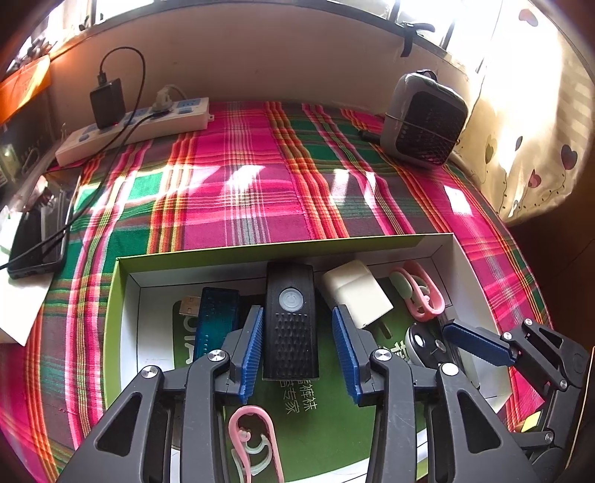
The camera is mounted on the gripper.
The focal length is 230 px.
which one closer to camera, the surface at (421, 427) or the surface at (254, 168)?
The surface at (421, 427) is closest.
Tell me which of the surface at (271, 375) and the surface at (231, 240) sits nearer to the lens.
It looks like the surface at (271, 375) is nearer.
camera to the surface at (452, 254) distance pls
It's about 0.160 metres away.
Which sits closer to the camera, the surface at (450, 347) or the surface at (285, 128), in this frame?
The surface at (450, 347).
Estimate, in the real 3D scene, the distance from the surface at (452, 254) to the surface at (254, 168).
About 0.201 metres.
